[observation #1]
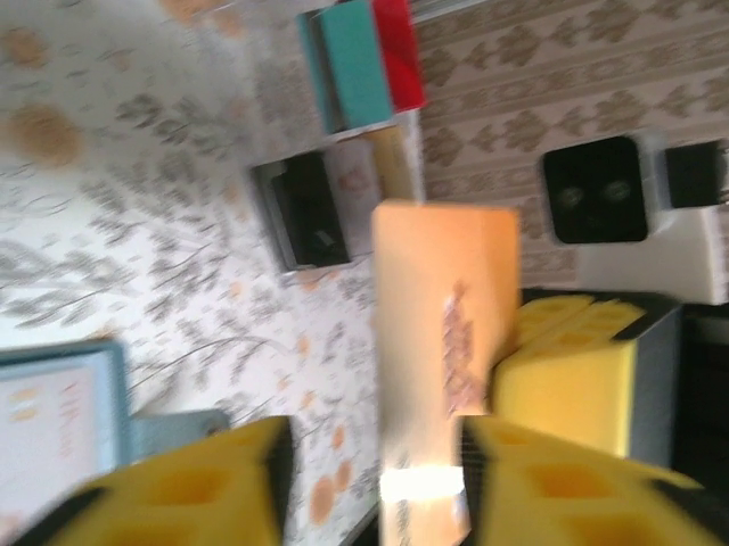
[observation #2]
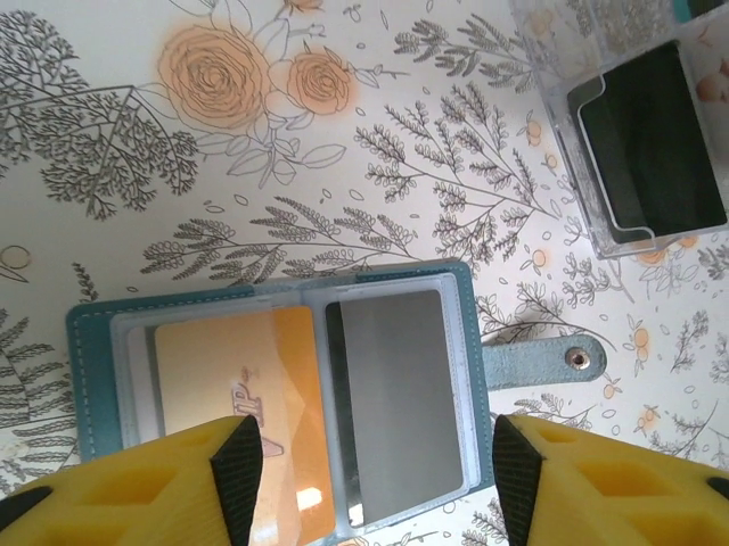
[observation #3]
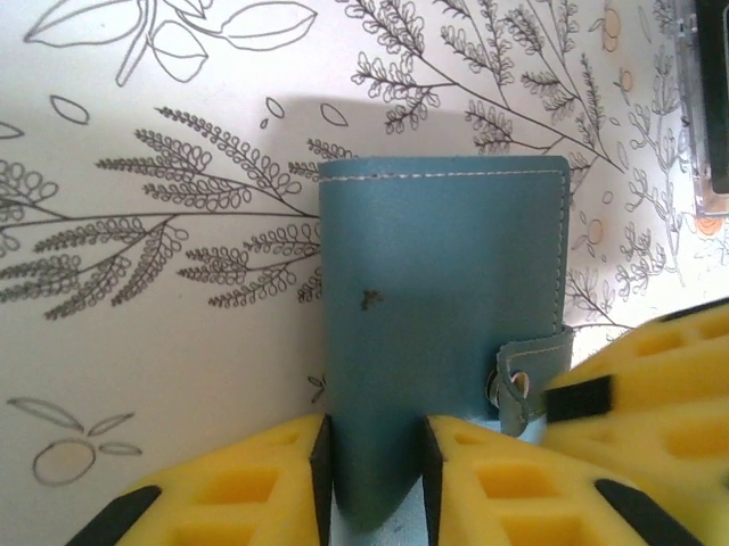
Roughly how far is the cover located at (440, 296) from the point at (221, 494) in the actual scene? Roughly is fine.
5 centimeters

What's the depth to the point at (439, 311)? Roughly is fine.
9 centimeters

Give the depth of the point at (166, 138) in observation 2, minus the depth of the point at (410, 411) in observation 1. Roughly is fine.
6 centimeters

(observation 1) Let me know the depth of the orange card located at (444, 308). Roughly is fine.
10 centimeters

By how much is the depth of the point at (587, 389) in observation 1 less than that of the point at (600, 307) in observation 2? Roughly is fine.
14 centimeters

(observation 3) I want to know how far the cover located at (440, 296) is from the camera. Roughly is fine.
9 centimeters

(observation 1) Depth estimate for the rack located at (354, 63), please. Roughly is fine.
32 centimeters

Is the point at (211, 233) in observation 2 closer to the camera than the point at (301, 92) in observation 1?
yes

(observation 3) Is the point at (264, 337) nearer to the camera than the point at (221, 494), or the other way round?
the point at (221, 494)

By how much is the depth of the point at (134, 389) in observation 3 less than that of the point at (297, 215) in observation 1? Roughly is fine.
25 centimeters

